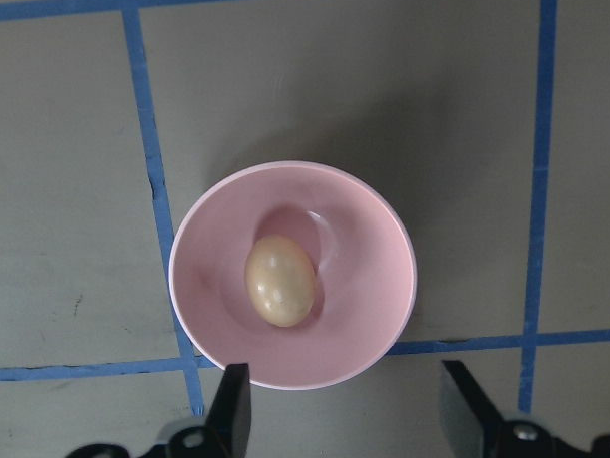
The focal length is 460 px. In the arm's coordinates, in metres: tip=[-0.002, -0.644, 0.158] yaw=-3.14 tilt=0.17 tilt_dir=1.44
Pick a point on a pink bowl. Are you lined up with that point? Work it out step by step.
Pink bowl: pixel (356, 242)
Going straight down, the gripper lands at: (330, 248)
Offset right in the picture ≈ 0.015 m
Offset up in the picture ≈ 0.006 m
Picture right, in the arm's axes = (cos(yaw), sin(yaw)) = (cos(-3.14), sin(-3.14)) = (-1.000, -0.002)
Picture up, in the arm's axes = (-sin(yaw), cos(yaw)) = (0.002, -1.000)
Move = offset right × picture right + offset up × picture up = 0.015 × (-1.000, -0.002) + 0.006 × (0.002, -1.000) = (-0.015, -0.006) m
Goal = tip + move = (-0.002, -0.644) + (-0.015, -0.006) = (-0.017, -0.650) m
Length of the move = √((-0.015)² + (-0.006)²) = 0.016 m
Lined up (within 0.02 m)? 0.016 < 0.02, so yes
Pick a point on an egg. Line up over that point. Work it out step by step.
Egg: pixel (279, 273)
Going straight down, the gripper lands at: (330, 248)
Offset right in the picture ≈ -0.031 m
Offset up in the picture ≈ -0.006 m
Picture right, in the arm's axes = (cos(yaw), sin(yaw)) = (cos(-3.14), sin(-3.14)) = (-1.000, -0.002)
Picture up, in the arm's axes = (-sin(yaw), cos(yaw)) = (0.002, -1.000)
Move = offset right × picture right + offset up × picture up = -0.031 × (-1.000, -0.002) + (-0.006) × (0.002, -1.000) = (0.031, 0.006) m
Goal = tip + move = (-0.002, -0.644) + (0.031, 0.006) = (0.029, -0.638) m
Length of the move = √(0.031² + 0.006²) = 0.032 m
Lined up already (within 0.02 m)? 0.032 ≥ 0.02, so no
